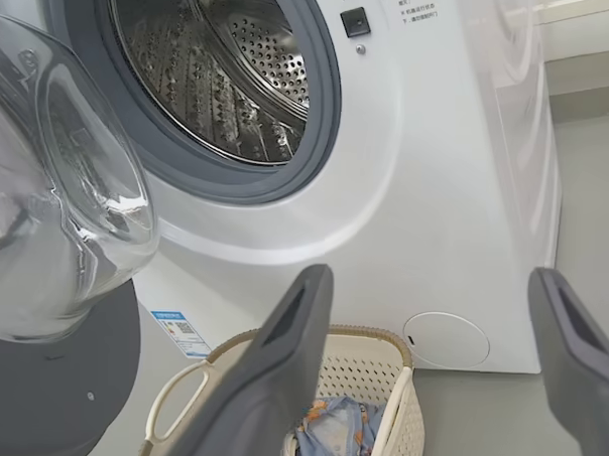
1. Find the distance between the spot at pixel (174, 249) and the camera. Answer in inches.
roughly 27.1 inches
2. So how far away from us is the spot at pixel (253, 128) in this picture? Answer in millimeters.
roughly 689 millimeters
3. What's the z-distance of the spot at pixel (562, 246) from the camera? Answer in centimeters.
roughly 73.5 centimeters
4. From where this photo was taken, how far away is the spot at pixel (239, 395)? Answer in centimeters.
roughly 7.9 centimeters
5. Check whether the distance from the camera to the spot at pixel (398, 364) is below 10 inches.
no
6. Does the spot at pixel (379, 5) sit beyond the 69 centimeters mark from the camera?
no
